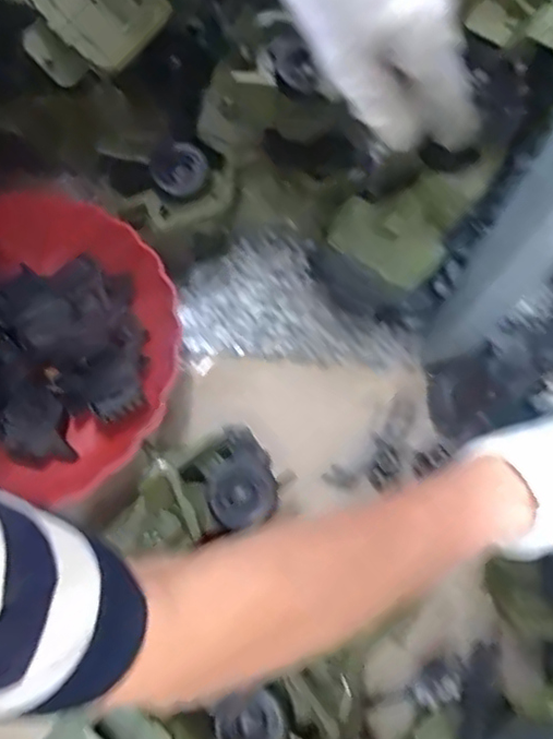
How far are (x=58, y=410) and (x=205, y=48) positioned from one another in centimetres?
28.5

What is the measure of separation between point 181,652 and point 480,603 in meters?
0.27

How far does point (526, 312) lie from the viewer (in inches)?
23.47

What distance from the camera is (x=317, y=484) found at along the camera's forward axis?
21.09 inches

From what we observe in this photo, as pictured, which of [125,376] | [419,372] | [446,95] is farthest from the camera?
[419,372]

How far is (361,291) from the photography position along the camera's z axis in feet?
1.72

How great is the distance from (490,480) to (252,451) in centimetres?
15.1

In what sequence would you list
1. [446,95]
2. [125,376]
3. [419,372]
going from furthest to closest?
[419,372] → [125,376] → [446,95]

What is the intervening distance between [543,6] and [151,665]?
1.381 feet

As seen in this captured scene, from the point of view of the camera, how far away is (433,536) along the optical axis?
0.38 m

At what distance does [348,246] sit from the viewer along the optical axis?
0.52 m

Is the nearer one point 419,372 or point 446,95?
point 446,95

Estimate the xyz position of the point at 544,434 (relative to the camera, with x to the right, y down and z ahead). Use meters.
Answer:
(0.169, 0.041, 0.466)

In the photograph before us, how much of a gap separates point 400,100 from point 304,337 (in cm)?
22.9

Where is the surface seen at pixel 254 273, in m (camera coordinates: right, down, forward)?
(-0.018, -0.078, 0.593)

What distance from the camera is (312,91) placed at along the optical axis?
45.6 cm

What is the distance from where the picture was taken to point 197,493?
454 millimetres

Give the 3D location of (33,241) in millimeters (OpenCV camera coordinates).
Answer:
(-188, -98, 552)

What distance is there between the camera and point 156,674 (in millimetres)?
293

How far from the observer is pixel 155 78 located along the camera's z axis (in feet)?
1.78

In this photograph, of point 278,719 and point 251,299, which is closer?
point 278,719

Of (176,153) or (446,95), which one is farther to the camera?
(176,153)

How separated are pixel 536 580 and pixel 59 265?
0.40 m
